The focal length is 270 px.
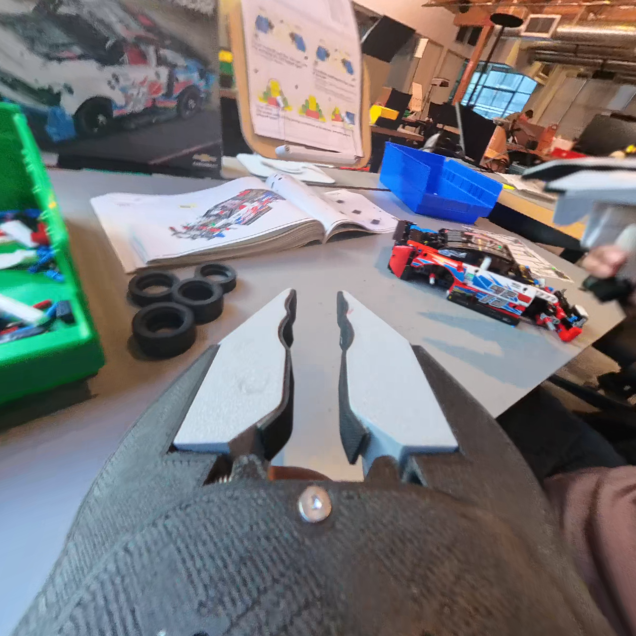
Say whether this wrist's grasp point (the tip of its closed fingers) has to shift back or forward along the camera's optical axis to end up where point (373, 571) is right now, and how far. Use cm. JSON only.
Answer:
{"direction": "back", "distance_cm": 11.0}

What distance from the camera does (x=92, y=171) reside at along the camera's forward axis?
0.435 metres

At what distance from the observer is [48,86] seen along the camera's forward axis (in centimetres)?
39.7

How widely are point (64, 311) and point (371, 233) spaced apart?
0.443 metres

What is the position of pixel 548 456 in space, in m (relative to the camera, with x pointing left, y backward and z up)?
(-0.265, -0.307, -0.159)

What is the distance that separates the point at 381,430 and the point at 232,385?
0.143 feet

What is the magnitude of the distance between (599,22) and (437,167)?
752.0cm

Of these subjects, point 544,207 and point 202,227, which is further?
point 544,207

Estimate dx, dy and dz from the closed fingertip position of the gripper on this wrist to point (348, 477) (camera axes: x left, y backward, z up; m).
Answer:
(-0.020, -0.022, -0.119)

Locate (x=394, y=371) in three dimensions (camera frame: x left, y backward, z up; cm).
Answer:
(-2.4, -8.4, -1.7)

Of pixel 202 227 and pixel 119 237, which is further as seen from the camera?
pixel 202 227

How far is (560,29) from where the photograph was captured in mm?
4933

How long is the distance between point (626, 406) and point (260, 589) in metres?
1.532

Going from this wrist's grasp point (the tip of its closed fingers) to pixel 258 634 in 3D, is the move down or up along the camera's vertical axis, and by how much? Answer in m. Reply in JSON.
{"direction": "down", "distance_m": 0.059}

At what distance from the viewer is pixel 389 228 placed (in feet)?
1.758

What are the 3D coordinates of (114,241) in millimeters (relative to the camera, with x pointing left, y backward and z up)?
(229, -300, 86)

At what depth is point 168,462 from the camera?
60mm

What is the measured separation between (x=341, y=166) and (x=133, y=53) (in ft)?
1.338

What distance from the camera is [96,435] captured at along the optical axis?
160 mm

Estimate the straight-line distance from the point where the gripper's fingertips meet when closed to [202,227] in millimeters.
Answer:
263

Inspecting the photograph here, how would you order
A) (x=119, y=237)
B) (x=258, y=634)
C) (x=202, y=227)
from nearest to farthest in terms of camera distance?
(x=258, y=634), (x=119, y=237), (x=202, y=227)

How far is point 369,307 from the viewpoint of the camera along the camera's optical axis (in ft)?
1.059

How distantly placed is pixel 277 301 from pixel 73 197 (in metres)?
0.416

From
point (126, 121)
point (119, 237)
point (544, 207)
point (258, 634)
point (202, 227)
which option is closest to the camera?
point (258, 634)

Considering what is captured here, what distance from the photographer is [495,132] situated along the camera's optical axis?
3.727 feet

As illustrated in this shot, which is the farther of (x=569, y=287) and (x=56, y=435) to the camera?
(x=569, y=287)

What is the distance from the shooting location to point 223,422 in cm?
6.8
